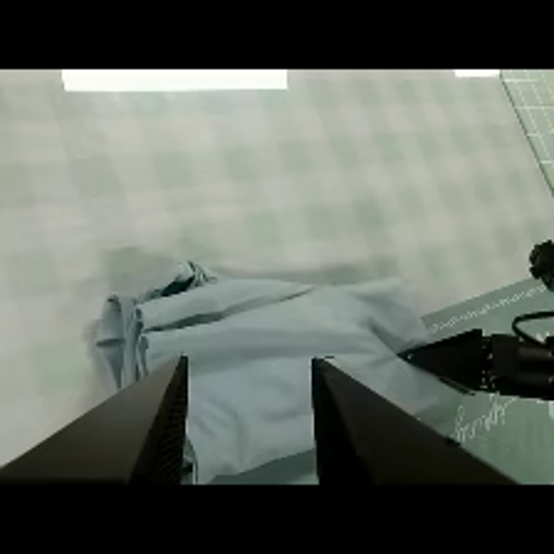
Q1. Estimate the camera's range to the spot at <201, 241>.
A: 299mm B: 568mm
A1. B

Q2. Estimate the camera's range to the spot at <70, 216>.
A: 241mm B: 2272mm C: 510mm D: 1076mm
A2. C

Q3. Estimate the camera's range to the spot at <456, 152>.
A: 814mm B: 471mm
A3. A

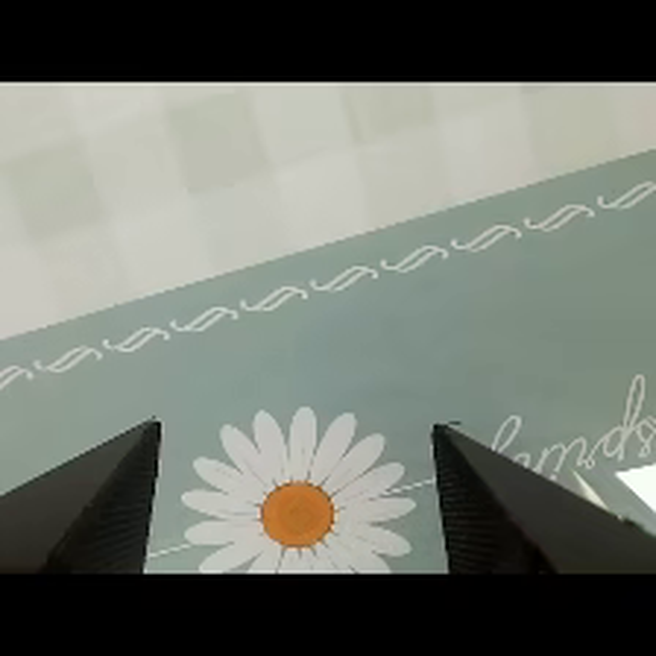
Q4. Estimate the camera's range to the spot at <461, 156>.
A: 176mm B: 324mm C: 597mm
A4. B

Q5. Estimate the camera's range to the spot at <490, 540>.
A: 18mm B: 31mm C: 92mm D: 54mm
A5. C

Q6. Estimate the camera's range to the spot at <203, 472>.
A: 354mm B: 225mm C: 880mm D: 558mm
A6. A

